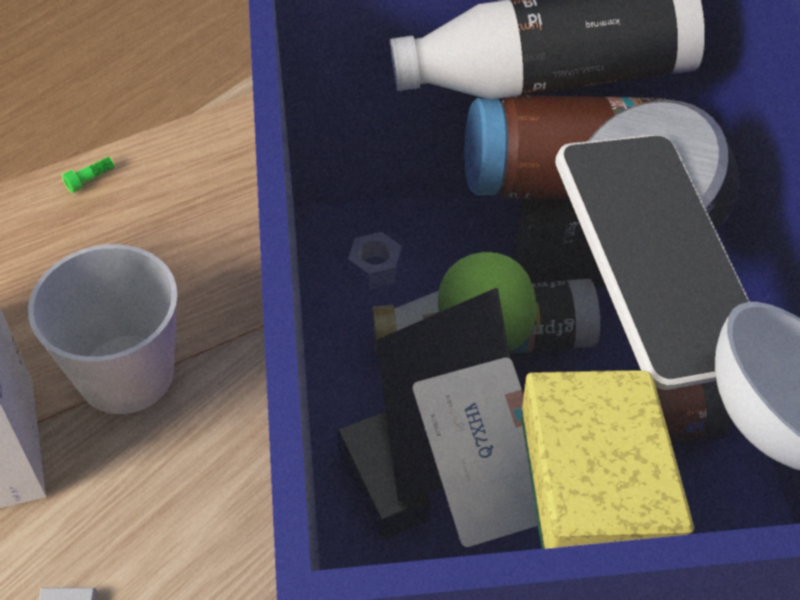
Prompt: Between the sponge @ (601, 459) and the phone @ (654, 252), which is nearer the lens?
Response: sponge

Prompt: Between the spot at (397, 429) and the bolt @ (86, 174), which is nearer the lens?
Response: spot at (397, 429)

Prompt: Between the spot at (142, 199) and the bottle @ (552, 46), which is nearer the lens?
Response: bottle @ (552, 46)

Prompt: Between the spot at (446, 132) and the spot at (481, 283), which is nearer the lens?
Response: spot at (481, 283)

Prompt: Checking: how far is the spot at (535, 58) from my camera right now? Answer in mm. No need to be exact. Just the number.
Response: 659

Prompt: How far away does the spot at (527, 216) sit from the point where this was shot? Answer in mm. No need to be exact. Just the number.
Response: 725

